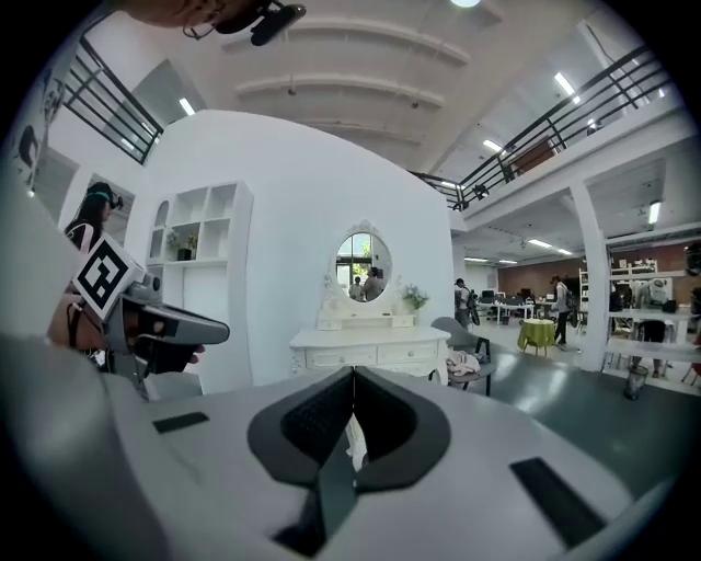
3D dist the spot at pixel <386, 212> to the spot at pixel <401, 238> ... 1 ft.
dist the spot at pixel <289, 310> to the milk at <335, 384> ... Can't see any milk.
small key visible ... No.
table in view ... Yes.
